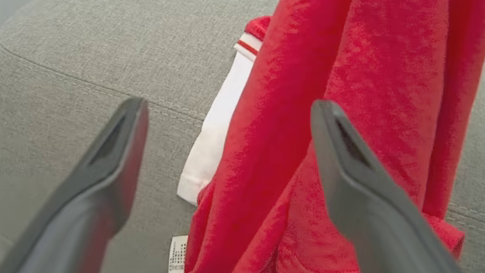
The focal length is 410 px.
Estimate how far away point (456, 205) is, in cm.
25.5
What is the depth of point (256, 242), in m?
0.217
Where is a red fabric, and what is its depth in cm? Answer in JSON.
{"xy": [382, 20], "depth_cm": 17.5}
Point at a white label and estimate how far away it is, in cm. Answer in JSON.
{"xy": [173, 251], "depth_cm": 32.0}
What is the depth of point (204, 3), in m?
0.374
